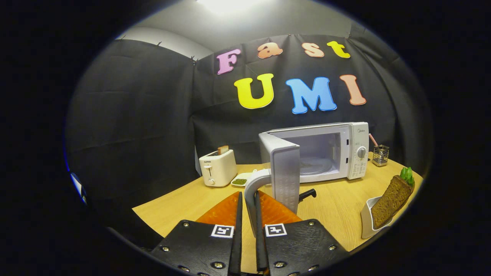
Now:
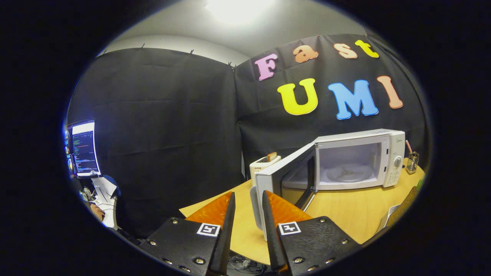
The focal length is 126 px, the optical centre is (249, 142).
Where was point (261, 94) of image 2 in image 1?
[217, 87]
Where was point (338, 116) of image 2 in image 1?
[294, 110]
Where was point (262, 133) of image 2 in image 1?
[214, 127]
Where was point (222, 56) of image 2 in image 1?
[186, 49]
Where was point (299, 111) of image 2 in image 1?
[254, 105]
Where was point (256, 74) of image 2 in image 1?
[216, 68]
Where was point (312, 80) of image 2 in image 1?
[270, 75]
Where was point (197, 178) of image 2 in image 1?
[149, 175]
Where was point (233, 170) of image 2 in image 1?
[186, 166]
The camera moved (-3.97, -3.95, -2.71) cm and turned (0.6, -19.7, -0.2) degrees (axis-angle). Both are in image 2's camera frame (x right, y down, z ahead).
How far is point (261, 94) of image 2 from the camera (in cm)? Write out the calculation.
Same point in image 1: (217, 87)
Lens distortion: too large to triangulate
Estimated depth ≈ 101.9 cm
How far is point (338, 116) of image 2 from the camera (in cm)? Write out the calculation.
Same point in image 1: (294, 110)
Lens distortion: too large to triangulate
Estimated depth ≈ 67.2 cm
